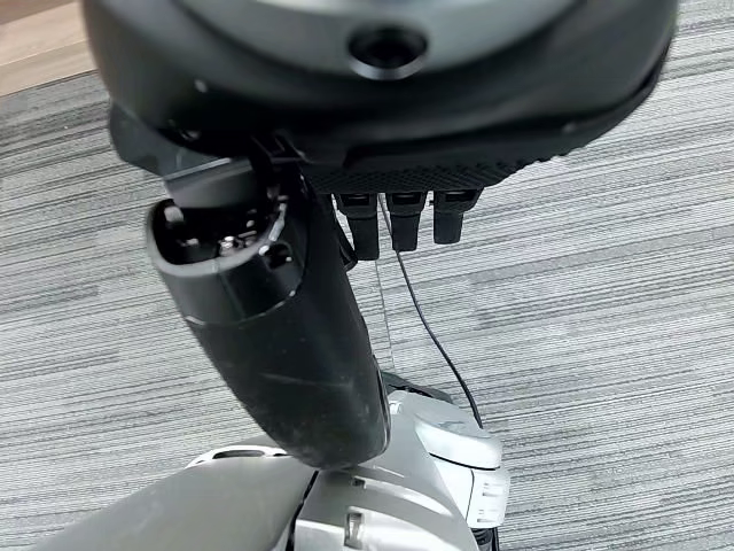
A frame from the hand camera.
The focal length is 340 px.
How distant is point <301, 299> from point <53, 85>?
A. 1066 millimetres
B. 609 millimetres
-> A
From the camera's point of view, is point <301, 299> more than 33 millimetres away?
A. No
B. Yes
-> B
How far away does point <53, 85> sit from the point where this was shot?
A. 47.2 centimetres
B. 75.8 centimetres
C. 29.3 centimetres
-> B
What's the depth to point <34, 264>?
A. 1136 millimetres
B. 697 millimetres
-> B
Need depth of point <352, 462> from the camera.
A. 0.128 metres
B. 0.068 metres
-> A
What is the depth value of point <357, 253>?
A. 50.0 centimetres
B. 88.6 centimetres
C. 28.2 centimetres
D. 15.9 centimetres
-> D
